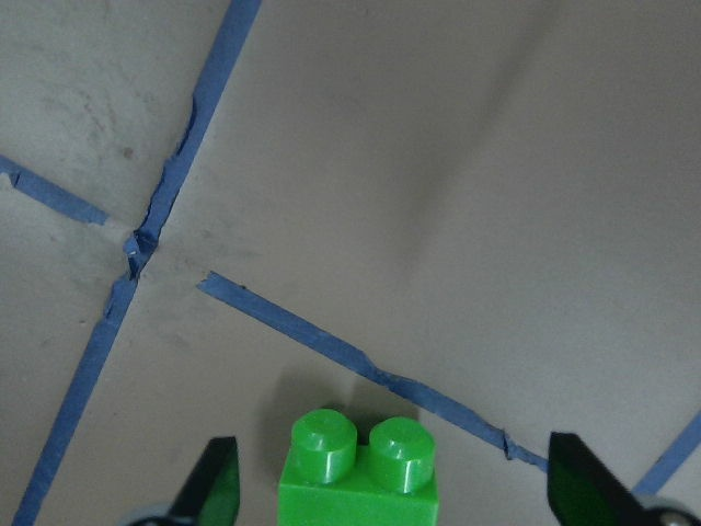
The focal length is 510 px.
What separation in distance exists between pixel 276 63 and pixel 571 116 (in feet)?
0.36

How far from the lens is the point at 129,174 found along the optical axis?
202 millimetres

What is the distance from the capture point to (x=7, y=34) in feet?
0.63

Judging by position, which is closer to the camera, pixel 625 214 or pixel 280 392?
pixel 625 214

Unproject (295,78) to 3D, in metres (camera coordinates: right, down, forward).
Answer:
(-0.021, -0.068, 0.187)

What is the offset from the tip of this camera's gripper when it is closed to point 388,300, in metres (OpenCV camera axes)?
(0.003, -0.042, 0.048)

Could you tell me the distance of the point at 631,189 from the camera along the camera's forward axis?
0.19m

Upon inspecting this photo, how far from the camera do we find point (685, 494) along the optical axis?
22.1cm

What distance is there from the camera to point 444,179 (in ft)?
0.63

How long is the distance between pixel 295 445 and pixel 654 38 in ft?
0.65

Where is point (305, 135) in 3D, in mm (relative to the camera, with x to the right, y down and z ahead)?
(-18, -48, 192)

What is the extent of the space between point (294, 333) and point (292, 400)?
3.2cm

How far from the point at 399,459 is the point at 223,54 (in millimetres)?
165

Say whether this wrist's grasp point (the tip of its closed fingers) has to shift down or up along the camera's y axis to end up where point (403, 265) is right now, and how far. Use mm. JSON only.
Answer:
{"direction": "up", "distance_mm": 57}

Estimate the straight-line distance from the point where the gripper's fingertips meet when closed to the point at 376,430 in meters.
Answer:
0.05

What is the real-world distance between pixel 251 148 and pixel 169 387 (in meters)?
0.11

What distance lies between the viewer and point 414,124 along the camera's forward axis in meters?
0.19

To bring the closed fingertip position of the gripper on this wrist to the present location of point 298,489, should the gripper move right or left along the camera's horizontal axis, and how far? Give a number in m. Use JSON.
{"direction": "left", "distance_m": 0.033}

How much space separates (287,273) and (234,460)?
0.274 ft

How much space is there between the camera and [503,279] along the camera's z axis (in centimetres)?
20.2

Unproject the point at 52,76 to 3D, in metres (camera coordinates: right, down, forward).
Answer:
(-0.115, -0.071, 0.194)

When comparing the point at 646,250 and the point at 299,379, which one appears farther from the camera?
the point at 299,379

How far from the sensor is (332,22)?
181mm

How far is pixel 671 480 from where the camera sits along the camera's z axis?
0.721 ft

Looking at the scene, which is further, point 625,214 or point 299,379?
point 299,379
